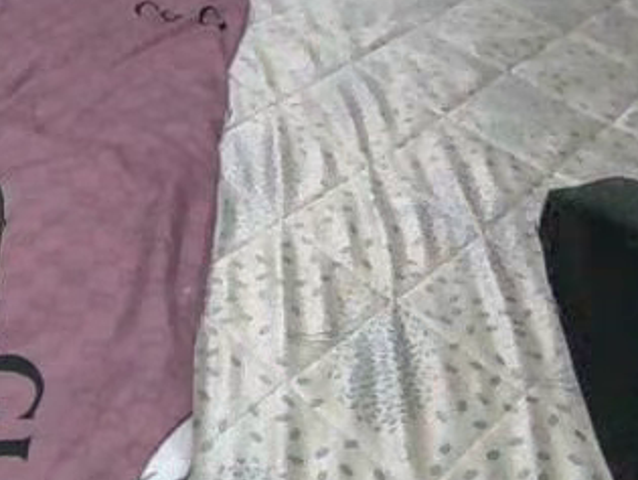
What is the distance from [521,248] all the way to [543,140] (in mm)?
129

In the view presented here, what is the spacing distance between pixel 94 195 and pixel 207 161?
9.5cm

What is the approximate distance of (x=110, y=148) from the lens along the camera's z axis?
57.4 centimetres

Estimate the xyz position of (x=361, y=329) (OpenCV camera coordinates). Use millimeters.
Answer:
(25, 55, 538)

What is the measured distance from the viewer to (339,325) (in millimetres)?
537

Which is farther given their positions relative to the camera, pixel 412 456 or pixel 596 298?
pixel 412 456

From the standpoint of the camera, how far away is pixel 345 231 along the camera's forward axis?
59.3 cm

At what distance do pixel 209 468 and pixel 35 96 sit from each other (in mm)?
318

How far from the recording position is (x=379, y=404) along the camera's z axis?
504mm

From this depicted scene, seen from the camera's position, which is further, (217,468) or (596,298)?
(217,468)

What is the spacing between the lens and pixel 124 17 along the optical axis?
696 mm

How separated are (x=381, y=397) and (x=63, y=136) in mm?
284

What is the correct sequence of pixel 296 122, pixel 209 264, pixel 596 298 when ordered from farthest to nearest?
1. pixel 296 122
2. pixel 209 264
3. pixel 596 298

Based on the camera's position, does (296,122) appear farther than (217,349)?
Yes

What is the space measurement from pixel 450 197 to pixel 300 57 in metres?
0.193

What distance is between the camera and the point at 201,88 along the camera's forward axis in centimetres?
65.2

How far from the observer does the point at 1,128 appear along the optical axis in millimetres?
576

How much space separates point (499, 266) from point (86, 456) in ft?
1.019

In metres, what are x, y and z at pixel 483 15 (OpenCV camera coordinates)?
(0.158, -0.220, 0.818)

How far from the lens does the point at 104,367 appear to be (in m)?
0.458

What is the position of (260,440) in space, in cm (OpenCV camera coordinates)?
(-3.4, 11.2, 47.6)

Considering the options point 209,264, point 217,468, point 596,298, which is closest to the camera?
point 596,298

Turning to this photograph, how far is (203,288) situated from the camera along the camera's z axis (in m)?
0.526
